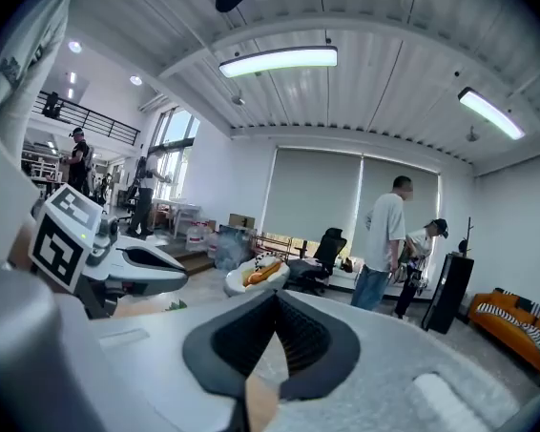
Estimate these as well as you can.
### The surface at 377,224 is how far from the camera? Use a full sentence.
The surface at 377,224 appears at a camera distance of 124 cm.

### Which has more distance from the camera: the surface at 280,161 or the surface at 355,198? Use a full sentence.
From the camera's viewpoint, the farther of the surface at 355,198 and the surface at 280,161 is the surface at 280,161.

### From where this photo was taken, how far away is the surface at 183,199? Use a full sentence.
The depth at the surface at 183,199 is 292 cm.

